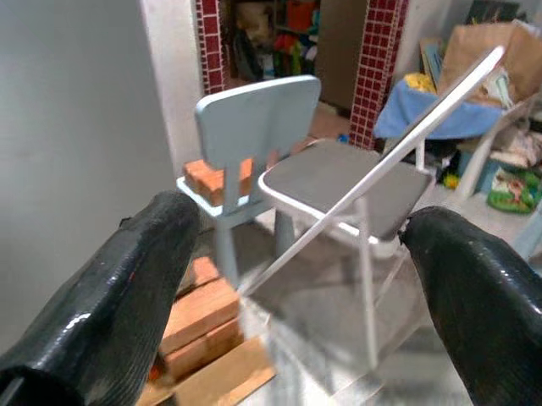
> Check: pixel (x=360, y=162) nearer than 20 inches to camera?
no
> Work out how far pixel (x=149, y=340) is from the camera's viewpoint. (in inches) Leave out the unit.
2.7
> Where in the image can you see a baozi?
no baozi visible
> Give a pixel on the small light blue chair, and its distance along the optical axis in inches.
(x=255, y=127), 33.1 inches
